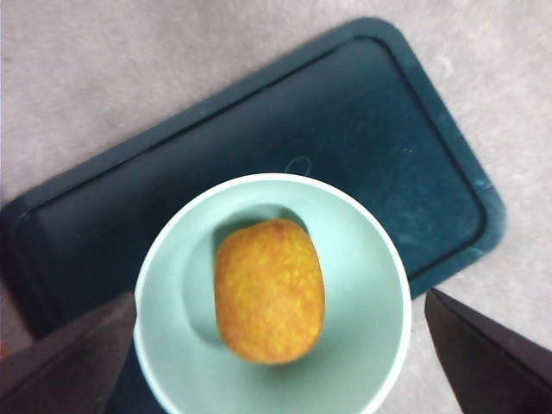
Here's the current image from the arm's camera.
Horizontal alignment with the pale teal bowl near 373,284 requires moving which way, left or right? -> right
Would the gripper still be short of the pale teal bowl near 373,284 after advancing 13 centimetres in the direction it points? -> no
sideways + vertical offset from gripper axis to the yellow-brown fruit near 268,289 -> left by 8 millimetres, down by 32 millimetres
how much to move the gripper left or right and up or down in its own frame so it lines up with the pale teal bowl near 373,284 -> right by 44 millimetres, down by 33 millimetres
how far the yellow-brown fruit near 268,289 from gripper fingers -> around 67 millimetres
